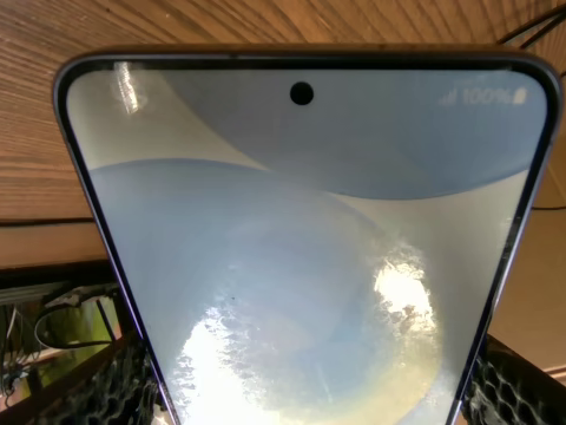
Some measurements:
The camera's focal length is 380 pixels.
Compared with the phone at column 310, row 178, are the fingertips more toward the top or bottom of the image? bottom
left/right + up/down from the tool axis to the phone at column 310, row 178 0 millimeters left, 48 millimeters up
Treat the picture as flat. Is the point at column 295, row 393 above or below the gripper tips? below
